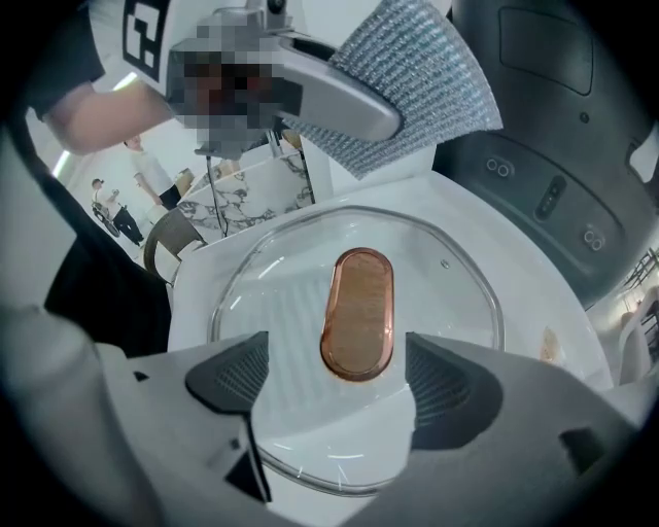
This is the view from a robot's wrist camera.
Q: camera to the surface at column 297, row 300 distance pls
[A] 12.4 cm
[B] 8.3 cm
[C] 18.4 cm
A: C
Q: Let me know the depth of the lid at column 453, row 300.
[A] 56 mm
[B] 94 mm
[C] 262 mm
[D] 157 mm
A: D
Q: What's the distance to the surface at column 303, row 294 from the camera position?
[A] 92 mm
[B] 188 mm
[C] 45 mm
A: B
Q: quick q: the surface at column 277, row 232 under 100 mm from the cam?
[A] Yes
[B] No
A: B
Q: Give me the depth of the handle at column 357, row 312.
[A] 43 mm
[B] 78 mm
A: B
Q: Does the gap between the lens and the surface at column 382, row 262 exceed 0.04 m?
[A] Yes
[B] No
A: A
